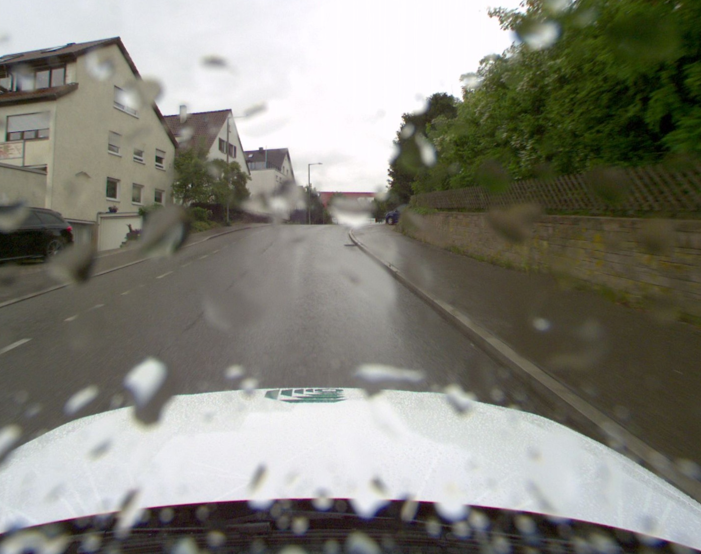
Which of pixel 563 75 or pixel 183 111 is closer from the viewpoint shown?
pixel 563 75

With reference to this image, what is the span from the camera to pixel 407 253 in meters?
15.0

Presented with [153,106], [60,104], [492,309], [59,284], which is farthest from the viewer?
[153,106]

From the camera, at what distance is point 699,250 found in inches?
232

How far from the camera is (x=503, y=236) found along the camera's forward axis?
11284 mm

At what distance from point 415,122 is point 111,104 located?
2288 centimetres

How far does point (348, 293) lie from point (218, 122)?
40.6 meters

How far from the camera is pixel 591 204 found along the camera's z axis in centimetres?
934

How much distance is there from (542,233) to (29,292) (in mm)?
9516

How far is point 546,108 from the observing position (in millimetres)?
10136

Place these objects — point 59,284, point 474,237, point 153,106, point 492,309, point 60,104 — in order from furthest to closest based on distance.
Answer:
point 153,106, point 60,104, point 474,237, point 59,284, point 492,309

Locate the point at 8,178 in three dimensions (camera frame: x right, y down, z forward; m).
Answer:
(-9.90, -2.75, 12.62)

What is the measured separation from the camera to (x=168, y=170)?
31.0m

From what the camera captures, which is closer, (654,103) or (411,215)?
(654,103)

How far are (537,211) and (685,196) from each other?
4242 millimetres

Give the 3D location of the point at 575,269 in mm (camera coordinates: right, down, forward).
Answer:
(3615, -175, 8417)

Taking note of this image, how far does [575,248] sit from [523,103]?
410cm

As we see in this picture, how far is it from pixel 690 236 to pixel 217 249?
45.6 ft

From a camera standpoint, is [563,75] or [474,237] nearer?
[563,75]

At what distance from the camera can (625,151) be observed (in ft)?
28.3

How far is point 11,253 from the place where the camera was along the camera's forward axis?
10.7m

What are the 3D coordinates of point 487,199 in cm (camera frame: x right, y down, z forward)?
(336, -196, 1243)

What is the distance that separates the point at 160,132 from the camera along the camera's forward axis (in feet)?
98.0
